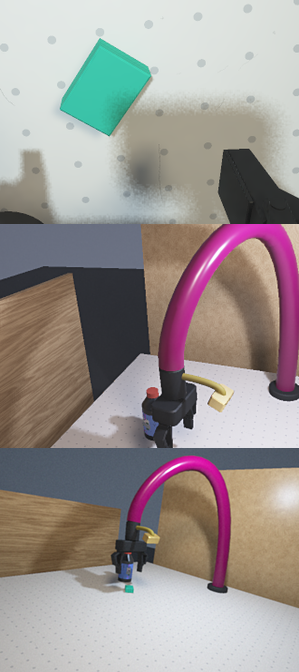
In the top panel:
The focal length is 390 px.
### What distance lies between the block and the tips of the gripper?
About 54 mm

